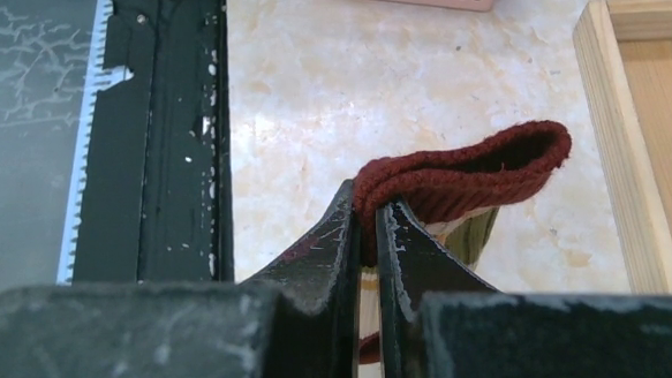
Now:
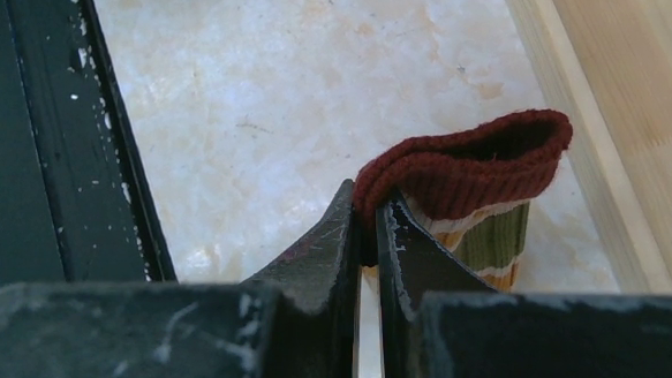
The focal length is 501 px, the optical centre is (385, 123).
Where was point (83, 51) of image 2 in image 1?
[207, 119]
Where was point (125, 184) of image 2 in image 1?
[212, 256]
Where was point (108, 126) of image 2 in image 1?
[212, 195]
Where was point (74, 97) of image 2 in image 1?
[188, 159]
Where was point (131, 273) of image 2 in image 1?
hidden
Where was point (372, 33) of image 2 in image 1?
hidden
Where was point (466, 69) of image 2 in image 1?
[557, 232]
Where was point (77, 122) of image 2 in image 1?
[184, 183]
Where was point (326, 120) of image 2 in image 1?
hidden
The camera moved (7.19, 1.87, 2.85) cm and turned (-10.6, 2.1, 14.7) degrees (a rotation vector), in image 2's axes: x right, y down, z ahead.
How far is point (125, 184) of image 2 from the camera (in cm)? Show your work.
Match in image 1: (212, 256)
Lens distortion: small
Corrected for the turn = (212, 256) rotated by (10.6, -2.1, -14.7) degrees = (225, 203)
Parallax in x = 225 - 125 = 100 px
Pixels from centre = 225 - 385 = -160 px
Depth = (focal length * move right - pixels from centre * move ahead) / parallax = (501 * 7.19 - (-160) * 2.85) / 100 = (3602.19 - (-456)) / 100 = 4058.19 / 100 = 40.6 cm
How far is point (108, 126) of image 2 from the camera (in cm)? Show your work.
Match in image 1: (212, 195)
Lens distortion: small
Corrected for the turn = (212, 195) rotated by (10.6, -2.1, -14.7) degrees = (207, 147)
Parallax in x = 207 - 108 = 99 px
Pixels from centre = 207 - 385 = -178 px
Depth = (focal length * move right - pixels from centre * move ahead) / parallax = (501 * 7.19 - (-178) * 2.85) / 99 = (3602.19 - (-507.3)) / 99 = 4109.49 / 99 = 41.5 cm
